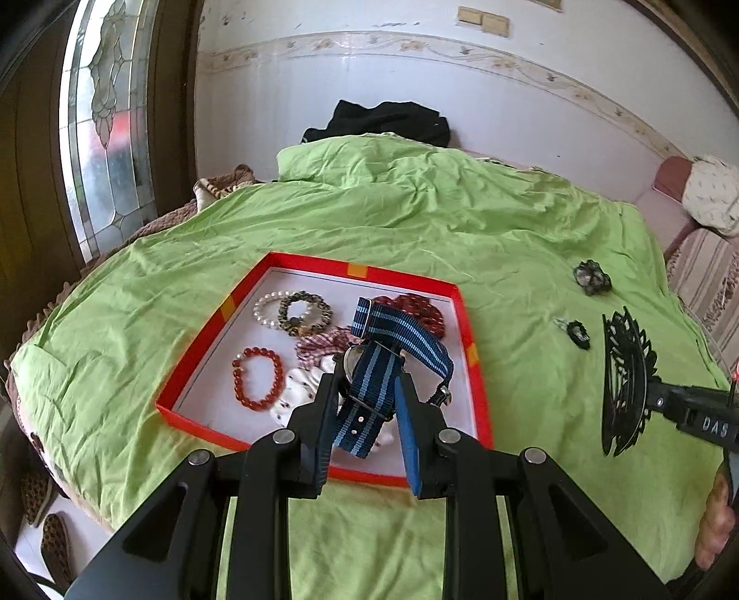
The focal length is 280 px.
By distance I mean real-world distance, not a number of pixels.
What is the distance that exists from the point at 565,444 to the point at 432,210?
53.3 cm

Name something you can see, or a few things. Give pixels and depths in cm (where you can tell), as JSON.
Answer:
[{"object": "blue striped watch", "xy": [374, 369], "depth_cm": 12.8}, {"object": "black hair tie", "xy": [578, 333]}, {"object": "grey scrunchie", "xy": [592, 277], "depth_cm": 47.2}, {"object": "leopard scrunchie", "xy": [307, 314], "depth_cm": 31.2}, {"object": "red bead bracelet", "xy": [259, 386]}, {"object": "red-rimmed tray", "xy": [415, 281], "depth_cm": 38.1}]

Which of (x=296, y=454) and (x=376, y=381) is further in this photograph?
(x=376, y=381)

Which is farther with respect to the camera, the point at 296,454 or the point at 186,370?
the point at 186,370

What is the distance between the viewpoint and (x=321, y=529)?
0.15 m

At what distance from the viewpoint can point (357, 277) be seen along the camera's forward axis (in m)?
0.39

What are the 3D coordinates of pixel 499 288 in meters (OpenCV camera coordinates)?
(0.220, -0.033, 0.435)

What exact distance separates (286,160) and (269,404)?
664 mm

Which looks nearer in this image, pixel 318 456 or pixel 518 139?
pixel 318 456

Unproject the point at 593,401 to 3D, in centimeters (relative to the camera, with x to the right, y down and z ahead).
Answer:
(28.5, 11.7, 26.1)

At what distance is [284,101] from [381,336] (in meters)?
1.05

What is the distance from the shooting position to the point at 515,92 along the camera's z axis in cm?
62.5

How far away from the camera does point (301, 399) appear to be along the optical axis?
0.20 metres

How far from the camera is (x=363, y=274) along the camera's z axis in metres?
0.38

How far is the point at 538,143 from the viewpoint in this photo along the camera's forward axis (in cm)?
70.9

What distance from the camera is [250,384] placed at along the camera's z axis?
235mm

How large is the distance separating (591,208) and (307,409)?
83.5 cm

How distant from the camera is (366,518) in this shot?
0.517 ft
